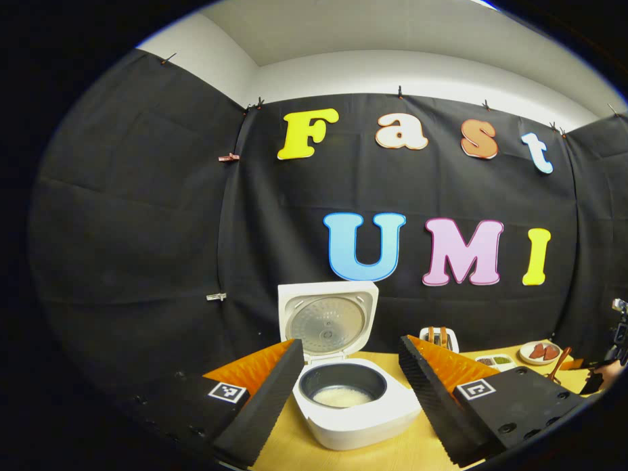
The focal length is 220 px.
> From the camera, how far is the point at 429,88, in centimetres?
The point at 429,88 sits about 79.8 cm away.
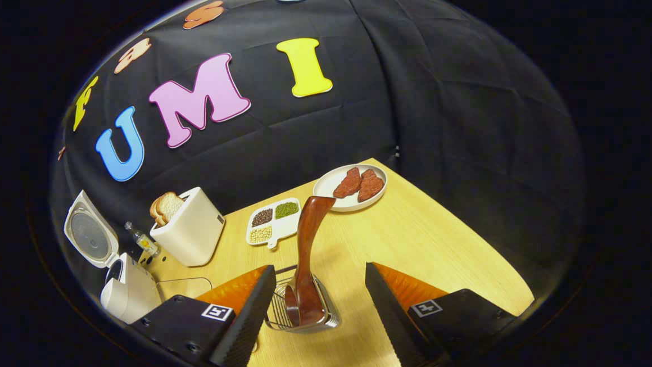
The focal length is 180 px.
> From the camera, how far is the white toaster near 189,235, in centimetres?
The white toaster near 189,235 sits about 32.8 cm away.
